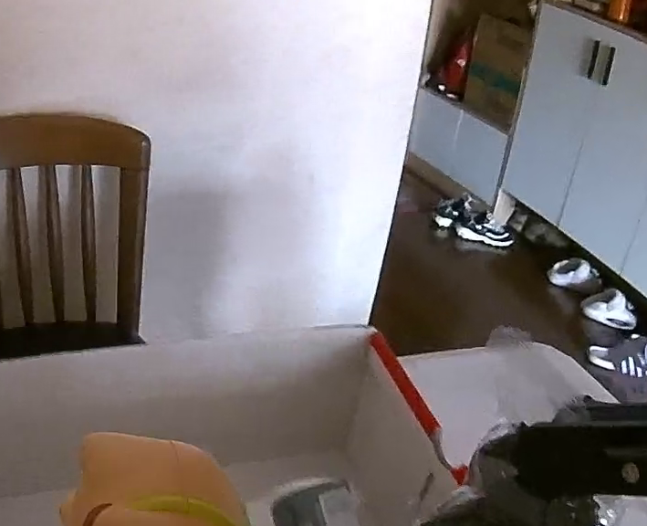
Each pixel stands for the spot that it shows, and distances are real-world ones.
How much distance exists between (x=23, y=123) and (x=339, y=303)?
74.5 centimetres

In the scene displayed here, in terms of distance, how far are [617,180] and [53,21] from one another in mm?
1853

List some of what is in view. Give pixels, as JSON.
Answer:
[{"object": "red box", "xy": [170, 432]}]

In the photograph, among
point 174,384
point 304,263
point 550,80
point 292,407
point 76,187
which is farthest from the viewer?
point 550,80

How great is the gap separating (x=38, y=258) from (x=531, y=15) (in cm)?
213.7

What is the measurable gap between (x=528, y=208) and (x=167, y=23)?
1924 mm

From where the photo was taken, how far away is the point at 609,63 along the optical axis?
6.792 ft

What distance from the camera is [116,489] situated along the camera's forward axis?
0.114 m

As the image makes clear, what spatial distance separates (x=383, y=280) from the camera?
2.173 metres

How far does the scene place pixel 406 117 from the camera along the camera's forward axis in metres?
1.255

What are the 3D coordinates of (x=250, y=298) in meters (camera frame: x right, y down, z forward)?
(-0.136, 0.066, 1.269)

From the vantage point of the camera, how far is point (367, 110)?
1.203 metres

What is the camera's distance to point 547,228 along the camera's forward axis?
2552mm

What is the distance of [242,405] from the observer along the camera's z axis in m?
0.406

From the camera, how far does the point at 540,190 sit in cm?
244.7

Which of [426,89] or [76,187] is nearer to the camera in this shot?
[76,187]

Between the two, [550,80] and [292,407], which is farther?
[550,80]

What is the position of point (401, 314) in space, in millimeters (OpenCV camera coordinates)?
(233, 146, 2016)
